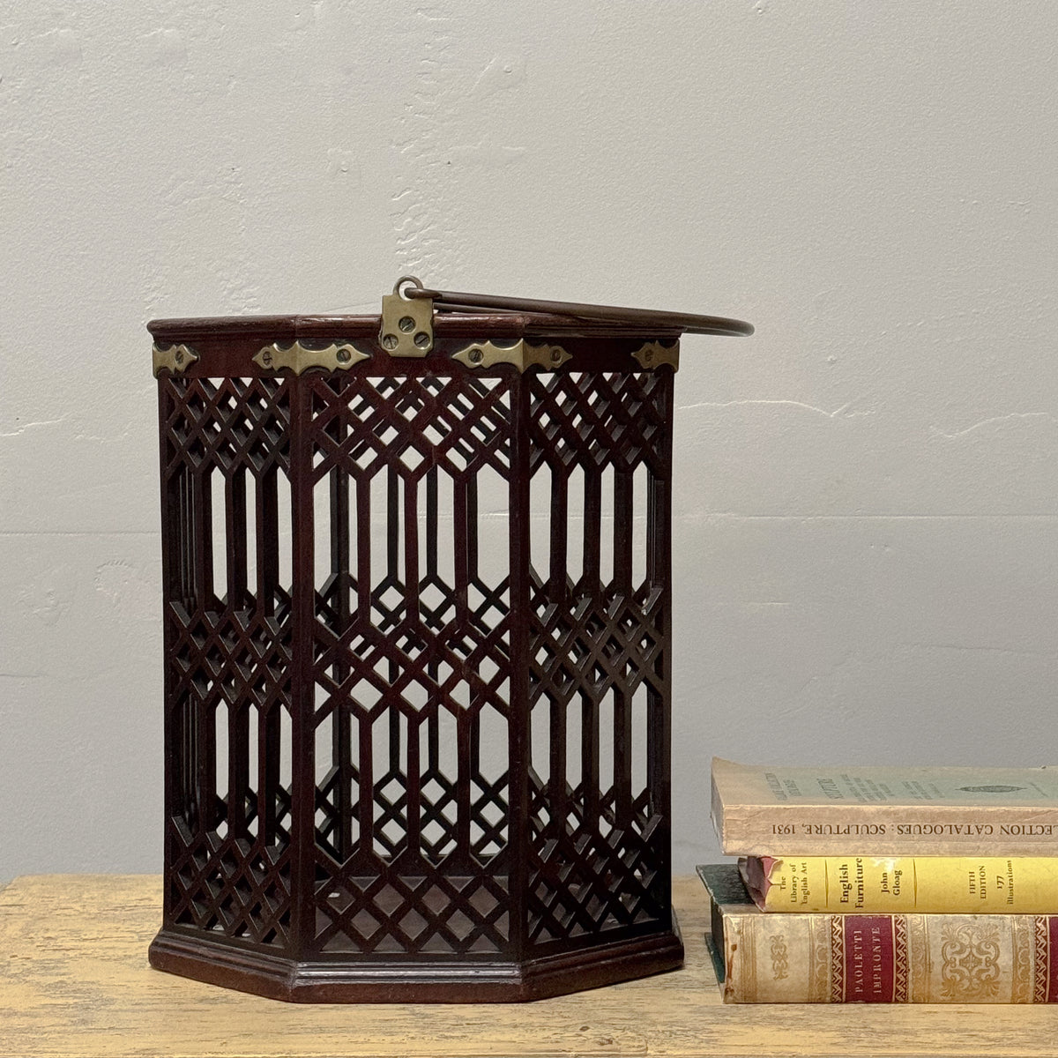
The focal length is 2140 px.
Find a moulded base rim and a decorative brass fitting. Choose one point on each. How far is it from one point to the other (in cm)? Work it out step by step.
Moulded base rim: pixel (414, 973), depth ≈ 135.9 cm
Decorative brass fitting: pixel (309, 356), depth ≈ 132.5 cm
Difference in the image plane ≈ 39.4 cm
Depth difference = 135.9 - 132.5 = 3.4 cm
Total distance = √(difference in the image plane² + depth difference²) = √(39.4² + 3.4²) = 39.5 cm
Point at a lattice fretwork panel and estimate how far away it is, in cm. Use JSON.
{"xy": [409, 663], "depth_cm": 134.8}
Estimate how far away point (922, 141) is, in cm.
179.9
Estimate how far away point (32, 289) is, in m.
1.83
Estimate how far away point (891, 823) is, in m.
1.37
